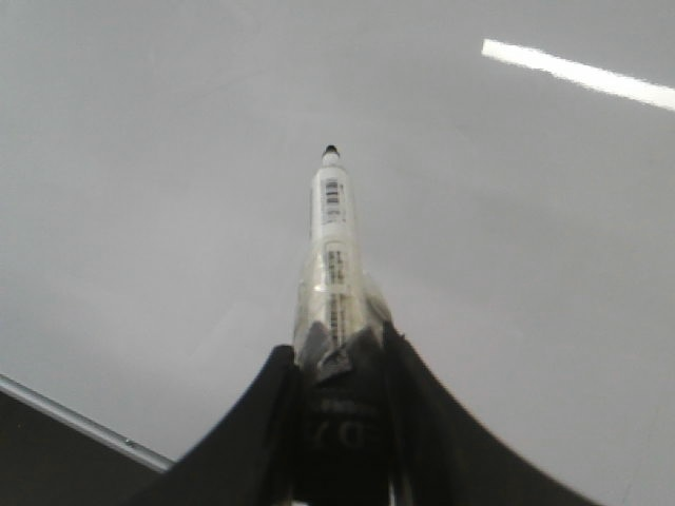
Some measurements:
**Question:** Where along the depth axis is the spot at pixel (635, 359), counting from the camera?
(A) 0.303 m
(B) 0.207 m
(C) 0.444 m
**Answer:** (A) 0.303 m

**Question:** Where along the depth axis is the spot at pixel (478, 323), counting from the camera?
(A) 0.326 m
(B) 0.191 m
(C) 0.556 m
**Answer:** (A) 0.326 m

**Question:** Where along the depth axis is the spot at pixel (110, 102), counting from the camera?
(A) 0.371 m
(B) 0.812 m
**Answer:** (A) 0.371 m

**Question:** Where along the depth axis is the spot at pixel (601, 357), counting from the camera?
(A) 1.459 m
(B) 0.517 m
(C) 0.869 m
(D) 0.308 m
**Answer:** (D) 0.308 m

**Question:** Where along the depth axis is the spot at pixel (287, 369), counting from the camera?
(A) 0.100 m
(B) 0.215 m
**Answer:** (A) 0.100 m

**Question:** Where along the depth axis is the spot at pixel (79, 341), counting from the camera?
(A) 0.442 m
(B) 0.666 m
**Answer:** (A) 0.442 m

